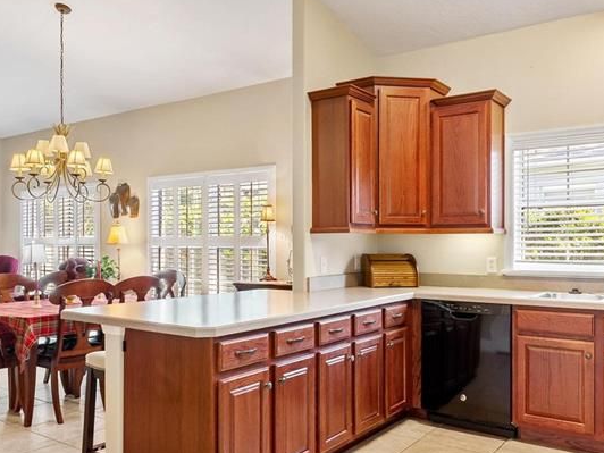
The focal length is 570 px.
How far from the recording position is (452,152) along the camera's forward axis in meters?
4.02

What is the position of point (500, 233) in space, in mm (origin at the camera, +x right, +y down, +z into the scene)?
(1423, 53, 4107)

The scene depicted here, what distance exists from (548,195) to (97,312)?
10.2ft

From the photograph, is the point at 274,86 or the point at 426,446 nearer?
the point at 426,446

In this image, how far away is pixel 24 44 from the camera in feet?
18.7

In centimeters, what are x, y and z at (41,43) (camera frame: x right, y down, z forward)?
(-253, -177, 563)

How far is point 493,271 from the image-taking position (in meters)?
4.20

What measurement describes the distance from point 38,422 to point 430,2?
394cm

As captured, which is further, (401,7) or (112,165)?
(112,165)

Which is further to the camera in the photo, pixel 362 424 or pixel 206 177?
pixel 206 177

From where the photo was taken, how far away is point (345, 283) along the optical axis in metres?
4.30

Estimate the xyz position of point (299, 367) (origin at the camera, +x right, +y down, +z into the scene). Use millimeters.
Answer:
(-14, 698, 2805)

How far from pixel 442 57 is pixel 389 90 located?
2.47 feet

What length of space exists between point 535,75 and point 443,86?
64 cm

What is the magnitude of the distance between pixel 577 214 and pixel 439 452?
1894mm

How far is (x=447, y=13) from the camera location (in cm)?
406

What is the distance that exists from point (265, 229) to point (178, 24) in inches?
88.5

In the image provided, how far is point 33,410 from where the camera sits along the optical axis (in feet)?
13.1

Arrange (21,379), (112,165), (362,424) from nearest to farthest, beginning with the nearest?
1. (362,424)
2. (21,379)
3. (112,165)

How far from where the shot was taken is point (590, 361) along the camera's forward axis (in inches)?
127

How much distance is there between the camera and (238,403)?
2.44 meters

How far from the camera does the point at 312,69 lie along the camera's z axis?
3986 mm

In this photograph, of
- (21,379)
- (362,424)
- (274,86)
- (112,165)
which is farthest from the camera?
(112,165)
